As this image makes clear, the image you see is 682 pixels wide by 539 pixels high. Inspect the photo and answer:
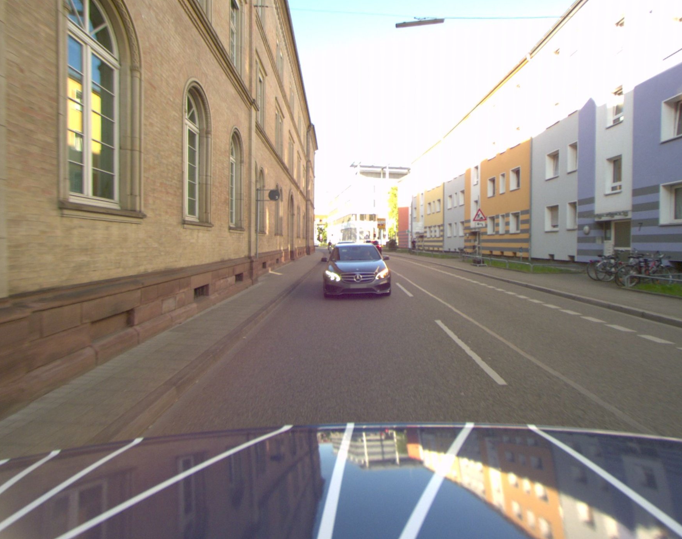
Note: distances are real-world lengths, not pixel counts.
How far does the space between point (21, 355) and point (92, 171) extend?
266 cm

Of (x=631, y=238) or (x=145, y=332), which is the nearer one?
(x=145, y=332)

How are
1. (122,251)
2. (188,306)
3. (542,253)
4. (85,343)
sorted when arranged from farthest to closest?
1. (542,253)
2. (188,306)
3. (122,251)
4. (85,343)

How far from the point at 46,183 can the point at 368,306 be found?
21.8ft

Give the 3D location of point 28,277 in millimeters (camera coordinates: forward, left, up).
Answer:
(3345, 2869, -64)

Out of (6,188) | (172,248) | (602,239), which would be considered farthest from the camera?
(602,239)

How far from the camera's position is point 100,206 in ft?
15.8

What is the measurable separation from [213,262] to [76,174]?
162 inches

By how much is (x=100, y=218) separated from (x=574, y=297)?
11.2 meters

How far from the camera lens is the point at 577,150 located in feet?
52.6

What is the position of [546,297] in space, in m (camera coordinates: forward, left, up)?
(10.49, -6.20, -0.81)

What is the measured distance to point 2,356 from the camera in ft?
9.63

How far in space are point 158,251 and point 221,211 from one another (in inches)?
126

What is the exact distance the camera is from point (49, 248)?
3569mm

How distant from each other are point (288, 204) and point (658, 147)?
1841cm

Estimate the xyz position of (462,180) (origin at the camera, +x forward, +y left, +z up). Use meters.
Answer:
(30.71, -10.90, 7.99)

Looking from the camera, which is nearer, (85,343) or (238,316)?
(85,343)

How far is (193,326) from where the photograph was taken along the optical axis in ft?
21.4

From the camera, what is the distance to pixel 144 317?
5.19 metres

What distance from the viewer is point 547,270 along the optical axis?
626 inches

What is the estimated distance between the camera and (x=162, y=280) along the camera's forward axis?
19.2 ft

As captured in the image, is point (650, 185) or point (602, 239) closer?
point (650, 185)

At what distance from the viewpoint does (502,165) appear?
2330 centimetres
